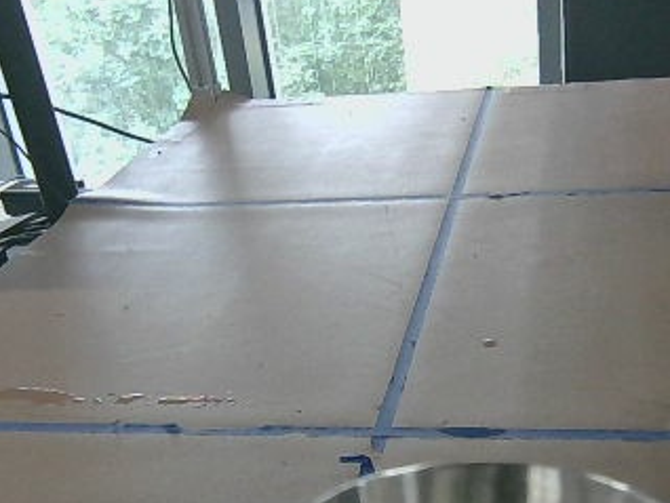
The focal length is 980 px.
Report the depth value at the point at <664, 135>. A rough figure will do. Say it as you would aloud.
One hundred four centimetres.
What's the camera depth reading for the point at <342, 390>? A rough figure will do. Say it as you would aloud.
Sixty-four centimetres.
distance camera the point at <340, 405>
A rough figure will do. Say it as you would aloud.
Sixty-two centimetres.
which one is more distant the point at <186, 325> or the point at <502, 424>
The point at <186, 325>.
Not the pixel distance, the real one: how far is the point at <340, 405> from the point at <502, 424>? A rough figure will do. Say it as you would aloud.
Eleven centimetres.
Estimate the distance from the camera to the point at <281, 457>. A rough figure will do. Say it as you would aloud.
Fifty-eight centimetres.
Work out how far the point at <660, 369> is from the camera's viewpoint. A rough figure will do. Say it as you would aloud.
Sixty-one centimetres.
